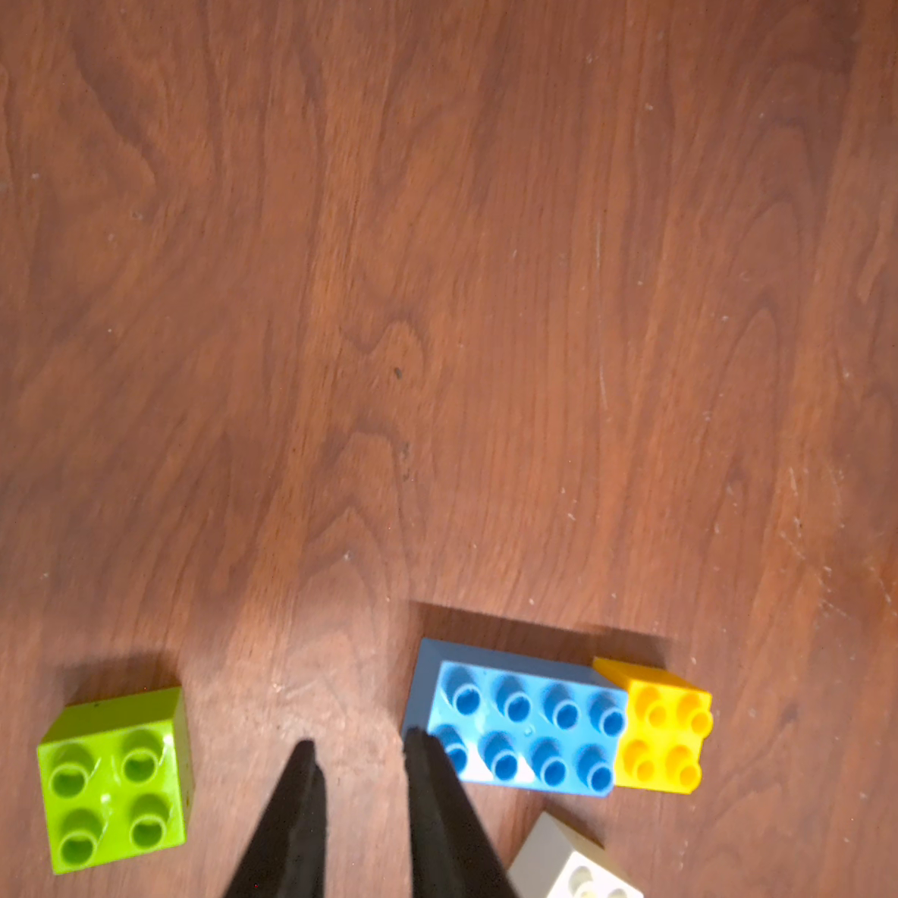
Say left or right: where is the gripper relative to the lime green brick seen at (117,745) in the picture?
right
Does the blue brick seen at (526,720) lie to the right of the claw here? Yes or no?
yes
